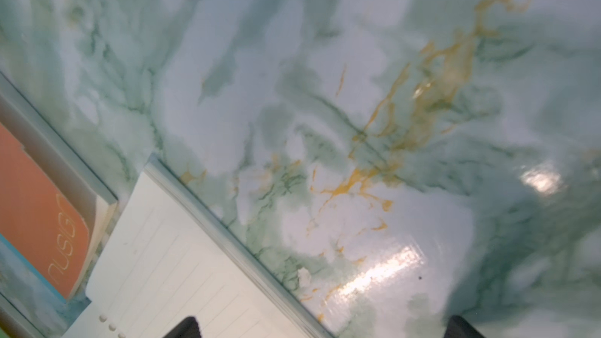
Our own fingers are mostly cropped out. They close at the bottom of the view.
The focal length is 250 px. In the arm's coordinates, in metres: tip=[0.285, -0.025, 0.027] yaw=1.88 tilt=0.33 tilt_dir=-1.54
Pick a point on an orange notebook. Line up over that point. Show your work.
Orange notebook: pixel (28, 211)
Where the gripper would land: (328, 292)
Gap right in the image ≈ -0.205 m
Gap up in the image ≈ 0.007 m
Image right, in the arm's axes = (cos(yaw), sin(yaw)) = (cos(1.88), sin(1.88)) = (-0.304, 0.953)
Image up, in the arm's axes = (-sin(yaw), cos(yaw)) = (-0.953, -0.304)
Move = gap right * image right + gap up * image up = -0.205 * (-0.304, 0.953) + 0.007 * (-0.953, -0.304) = (0.056, -0.197) m
Target = tip + move = (0.285, -0.025) + (0.056, -0.197) = (0.341, -0.222) m
Length of the move = sqrt(0.056^2 + (-0.197)^2) = 0.205 m
Lined up to begin with (within 0.02 m)? 0.205 >= 0.02, so no
